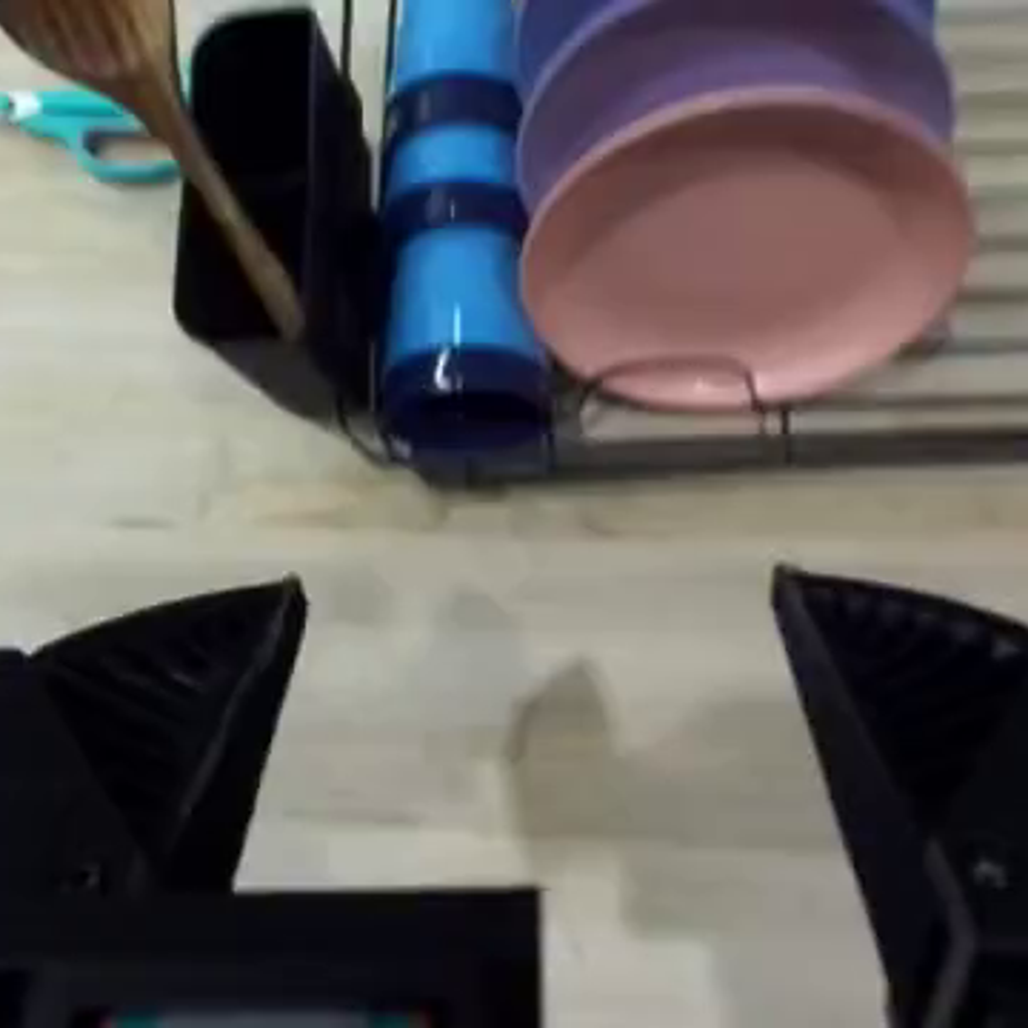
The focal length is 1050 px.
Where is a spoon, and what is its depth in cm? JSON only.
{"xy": [101, 41], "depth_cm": 38.3}
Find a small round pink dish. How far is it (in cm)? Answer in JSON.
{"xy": [749, 247], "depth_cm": 42.7}
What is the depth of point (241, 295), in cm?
45.3
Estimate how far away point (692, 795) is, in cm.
46.1
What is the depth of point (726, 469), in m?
0.501
